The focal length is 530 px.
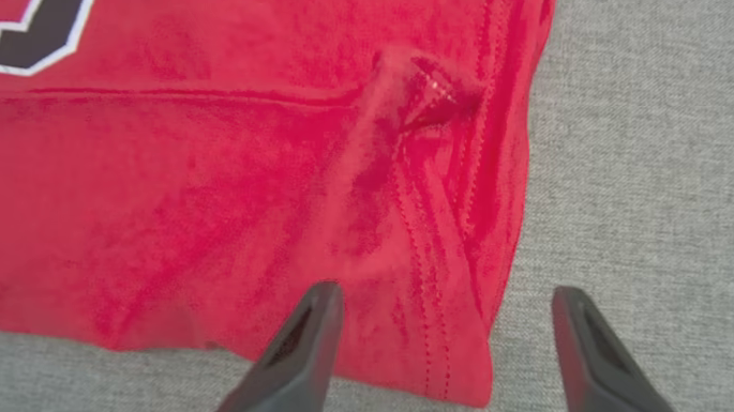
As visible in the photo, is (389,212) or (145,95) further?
(145,95)

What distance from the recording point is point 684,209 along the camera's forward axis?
0.483ft

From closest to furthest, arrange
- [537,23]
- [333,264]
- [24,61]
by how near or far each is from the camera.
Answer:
[333,264], [537,23], [24,61]

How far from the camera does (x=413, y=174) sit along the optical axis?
145mm

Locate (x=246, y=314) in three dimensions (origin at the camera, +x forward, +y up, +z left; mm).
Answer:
(135, -27, 30)

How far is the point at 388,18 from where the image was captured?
169mm

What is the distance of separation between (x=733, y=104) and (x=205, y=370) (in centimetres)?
17.8

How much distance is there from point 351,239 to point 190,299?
0.045 meters

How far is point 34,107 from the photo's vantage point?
0.538ft

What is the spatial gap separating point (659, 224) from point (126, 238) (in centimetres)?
15.1

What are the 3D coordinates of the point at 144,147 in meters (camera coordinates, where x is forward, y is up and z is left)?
(0.157, 0.016, 0.062)

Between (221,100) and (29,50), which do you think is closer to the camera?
(221,100)

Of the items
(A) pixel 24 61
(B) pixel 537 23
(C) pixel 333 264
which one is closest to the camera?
(C) pixel 333 264

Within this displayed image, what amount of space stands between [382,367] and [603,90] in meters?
0.108

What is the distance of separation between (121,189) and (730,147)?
18.0cm

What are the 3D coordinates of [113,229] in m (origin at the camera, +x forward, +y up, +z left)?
(0.152, -0.007, 0.069)

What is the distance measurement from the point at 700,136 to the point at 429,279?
9.7 centimetres

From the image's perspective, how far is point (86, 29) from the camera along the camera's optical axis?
0.178 meters

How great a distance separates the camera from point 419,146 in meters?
0.148

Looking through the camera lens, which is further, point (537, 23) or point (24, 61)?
point (24, 61)

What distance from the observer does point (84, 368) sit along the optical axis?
15.3 cm

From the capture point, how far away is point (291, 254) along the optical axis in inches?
5.39

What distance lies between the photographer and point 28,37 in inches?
7.03
